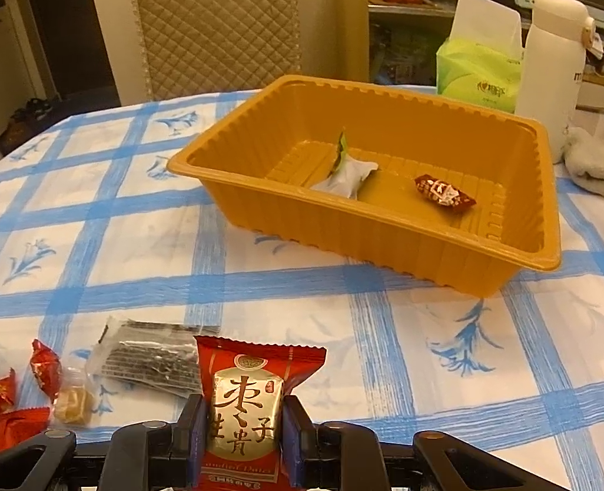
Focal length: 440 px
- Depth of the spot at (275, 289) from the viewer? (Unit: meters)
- That's 0.302 meters.
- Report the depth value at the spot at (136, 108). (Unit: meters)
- 0.574 meters or so.
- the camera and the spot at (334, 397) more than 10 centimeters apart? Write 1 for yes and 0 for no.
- 1
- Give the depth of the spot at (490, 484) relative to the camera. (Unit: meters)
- The camera is 0.070 meters from the spot at (490, 484).
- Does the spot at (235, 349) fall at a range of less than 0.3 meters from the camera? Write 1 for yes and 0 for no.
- 1
